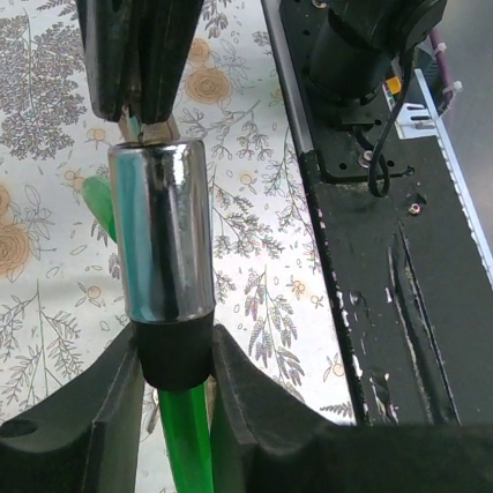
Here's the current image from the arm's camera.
From the image, the width of the chrome cylinder is estimated at 2.0 cm.
